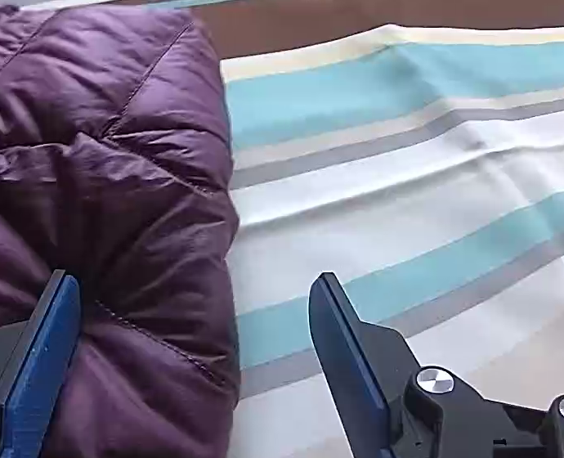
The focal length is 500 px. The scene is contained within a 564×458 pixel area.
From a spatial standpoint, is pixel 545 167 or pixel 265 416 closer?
pixel 265 416

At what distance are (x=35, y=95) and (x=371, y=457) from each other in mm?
129

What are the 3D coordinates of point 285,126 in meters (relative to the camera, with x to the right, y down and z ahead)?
(0.002, -0.042, 0.202)

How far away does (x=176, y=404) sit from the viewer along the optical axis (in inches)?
4.71

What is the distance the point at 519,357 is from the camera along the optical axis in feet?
0.50

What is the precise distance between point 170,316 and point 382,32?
0.19 metres

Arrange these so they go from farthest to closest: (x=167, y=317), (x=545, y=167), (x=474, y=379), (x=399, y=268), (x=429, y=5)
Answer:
(x=429, y=5) → (x=545, y=167) → (x=399, y=268) → (x=474, y=379) → (x=167, y=317)

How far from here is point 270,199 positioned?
179mm

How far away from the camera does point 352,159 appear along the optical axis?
196 mm

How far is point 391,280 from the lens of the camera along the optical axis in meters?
0.17

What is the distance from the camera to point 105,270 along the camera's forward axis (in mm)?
125

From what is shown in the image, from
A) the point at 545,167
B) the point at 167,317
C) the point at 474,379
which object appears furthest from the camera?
the point at 545,167

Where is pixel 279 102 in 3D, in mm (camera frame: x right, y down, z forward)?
(-1, -54, 211)

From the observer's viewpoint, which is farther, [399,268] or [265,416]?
[399,268]

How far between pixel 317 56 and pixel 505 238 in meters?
0.12

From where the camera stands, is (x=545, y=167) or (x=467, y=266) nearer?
(x=467, y=266)

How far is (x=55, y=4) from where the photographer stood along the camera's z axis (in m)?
0.24

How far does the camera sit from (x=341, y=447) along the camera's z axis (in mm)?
131

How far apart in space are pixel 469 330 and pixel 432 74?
0.13 m

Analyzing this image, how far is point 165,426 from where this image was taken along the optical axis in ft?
0.38

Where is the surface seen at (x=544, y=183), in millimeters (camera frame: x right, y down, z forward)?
(120, -16, 204)

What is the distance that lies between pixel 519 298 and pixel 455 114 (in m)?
0.09

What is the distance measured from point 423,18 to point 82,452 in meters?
0.28
